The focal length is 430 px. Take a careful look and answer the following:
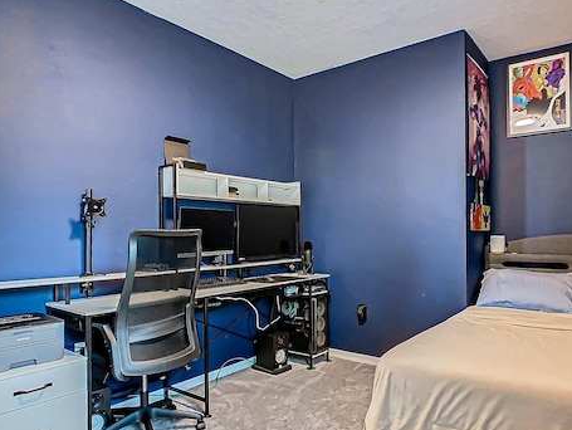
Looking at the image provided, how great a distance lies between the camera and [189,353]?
2.40m

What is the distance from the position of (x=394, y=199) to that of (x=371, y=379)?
1.50 m

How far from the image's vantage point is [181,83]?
3.36 m

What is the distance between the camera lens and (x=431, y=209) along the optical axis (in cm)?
339

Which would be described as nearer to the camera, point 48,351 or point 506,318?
point 48,351

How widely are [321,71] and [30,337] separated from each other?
3.31 metres

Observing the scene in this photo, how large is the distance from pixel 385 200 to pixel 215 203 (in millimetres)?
1454

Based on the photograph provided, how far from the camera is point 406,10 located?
3006 millimetres

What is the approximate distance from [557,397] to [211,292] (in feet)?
6.49

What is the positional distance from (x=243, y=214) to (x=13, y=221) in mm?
1591

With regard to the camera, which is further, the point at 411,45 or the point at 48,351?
the point at 411,45

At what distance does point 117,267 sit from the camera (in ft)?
9.35

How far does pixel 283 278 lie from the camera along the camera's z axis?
3615 millimetres

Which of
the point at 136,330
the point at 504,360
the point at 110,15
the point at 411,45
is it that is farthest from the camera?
the point at 411,45

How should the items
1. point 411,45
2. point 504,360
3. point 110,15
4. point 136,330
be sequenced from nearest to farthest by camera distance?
point 504,360
point 136,330
point 110,15
point 411,45

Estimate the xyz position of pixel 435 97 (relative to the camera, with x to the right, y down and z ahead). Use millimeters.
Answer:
(1214, -946, 3420)

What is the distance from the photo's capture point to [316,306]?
3.68 metres

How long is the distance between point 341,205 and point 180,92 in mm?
1702

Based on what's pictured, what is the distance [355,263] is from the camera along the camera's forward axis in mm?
3879

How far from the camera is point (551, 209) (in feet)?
11.2

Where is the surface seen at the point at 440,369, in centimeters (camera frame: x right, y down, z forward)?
(67, 67, 177)

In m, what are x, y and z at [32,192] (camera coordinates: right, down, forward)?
(-1.41, -0.12, 2.50)

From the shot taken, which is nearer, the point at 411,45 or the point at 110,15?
the point at 110,15
